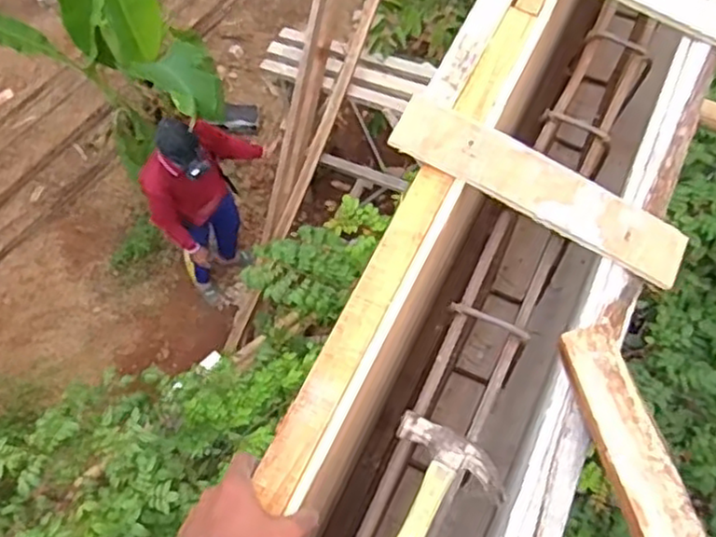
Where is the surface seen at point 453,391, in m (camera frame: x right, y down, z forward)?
(0.133, 0.171, 0.968)

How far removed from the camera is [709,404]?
1813 mm

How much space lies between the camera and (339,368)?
674 millimetres

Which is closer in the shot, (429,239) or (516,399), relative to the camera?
(429,239)

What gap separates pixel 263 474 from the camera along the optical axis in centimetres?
63.1

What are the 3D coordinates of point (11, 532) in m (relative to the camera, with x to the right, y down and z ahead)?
(-0.956, 0.729, 1.912)

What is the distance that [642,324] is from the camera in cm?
183.5

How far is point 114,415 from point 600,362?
1550mm

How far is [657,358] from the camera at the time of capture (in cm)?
176.7

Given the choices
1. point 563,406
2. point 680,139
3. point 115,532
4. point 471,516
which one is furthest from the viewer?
point 115,532

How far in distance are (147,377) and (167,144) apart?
1024 mm

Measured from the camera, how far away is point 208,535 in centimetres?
58.6

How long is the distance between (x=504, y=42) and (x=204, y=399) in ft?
5.12

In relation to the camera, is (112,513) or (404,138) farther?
(112,513)

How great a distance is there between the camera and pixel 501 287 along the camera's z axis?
1.03 metres

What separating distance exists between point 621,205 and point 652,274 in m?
0.08

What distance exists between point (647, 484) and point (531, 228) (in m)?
0.48

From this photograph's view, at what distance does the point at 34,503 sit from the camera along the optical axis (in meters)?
1.91

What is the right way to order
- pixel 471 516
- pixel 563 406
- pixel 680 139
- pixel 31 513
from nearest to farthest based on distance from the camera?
pixel 563 406 < pixel 680 139 < pixel 471 516 < pixel 31 513

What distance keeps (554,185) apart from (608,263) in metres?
0.10

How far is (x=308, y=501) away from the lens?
0.63 m

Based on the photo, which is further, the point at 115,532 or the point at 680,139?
the point at 115,532

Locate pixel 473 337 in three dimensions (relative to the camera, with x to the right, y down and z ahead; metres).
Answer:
(0.166, 0.100, 1.002)
